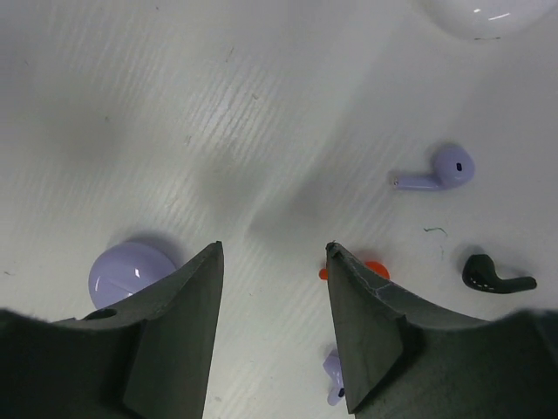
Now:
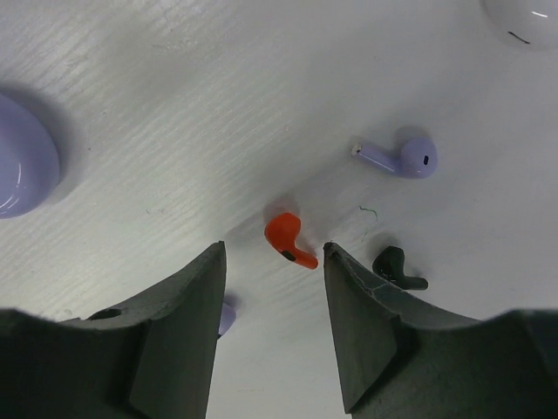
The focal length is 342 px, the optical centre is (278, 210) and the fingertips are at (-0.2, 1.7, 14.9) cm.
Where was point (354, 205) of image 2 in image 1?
[418, 230]
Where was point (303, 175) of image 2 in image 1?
[362, 221]
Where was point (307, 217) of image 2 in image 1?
[384, 256]
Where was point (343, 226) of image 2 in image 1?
[418, 251]
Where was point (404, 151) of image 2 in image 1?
[437, 166]
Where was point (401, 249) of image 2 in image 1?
[485, 254]
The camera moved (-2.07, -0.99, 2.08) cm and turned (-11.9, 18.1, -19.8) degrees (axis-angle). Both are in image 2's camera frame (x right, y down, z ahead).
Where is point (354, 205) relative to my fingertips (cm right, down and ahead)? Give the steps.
Same point in image 1: (418, 230)
Lens distortion: small
Corrected for the turn = (418, 230) rotated by (11.9, -18.1, 19.8) degrees = (302, 186)
Disparity in x = 302 - 354 = -52 px
Pixels from centre = 302 - 278 = 24 px
Depth = (focal length * move right - pixels from centre * move ahead) / disparity = (342 * (-2.07) - 24 * 2.08) / (-52) = (-707.94 - 49.92) / (-52) = -757.86 / (-52) = 14.6 cm
Right of the camera = (x - centre x) * depth / focal length = (354 - 278) * 14.6 / 342 = 3.2 cm
Down from the camera = (y - centre y) * depth / focal length = (205 - 210) * 14.6 / 342 = -0.2 cm
From the fingertips = (right, down, depth) - fingertips = (3.2, -0.2, 14.6) - (-0.2, 1.7, 14.9) = (3.4, -1.9, -0.3) cm
If I closed now, would that point be between the fingertips? maybe
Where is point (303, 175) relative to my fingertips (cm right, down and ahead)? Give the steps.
Same point in image 1: (362, 221)
Lens distortion: small
Corrected for the turn = (362, 221) rotated by (11.9, -18.1, 19.8) degrees = (258, 160)
Disparity in x = 258 - 303 = -45 px
Pixels from centre = 258 - 278 = -20 px
Depth = (focal length * move right - pixels from centre * move ahead) / disparity = (342 * (-2.07) - (-20) * 2.08) / (-45) = (-707.94 - (-41.6)) / (-45) = -666.34 / (-45) = 14.8 cm
Right of the camera = (x - centre x) * depth / focal length = (303 - 278) * 14.8 / 342 = 1.1 cm
Down from the camera = (y - centre y) * depth / focal length = (175 - 210) * 14.8 / 342 = -1.5 cm
From the fingertips = (right, down, depth) - fingertips = (1.1, -1.5, 14.8) - (-0.2, 1.7, 14.9) = (1.3, -3.2, -0.1) cm
If I closed now, would that point be between the fingertips? no
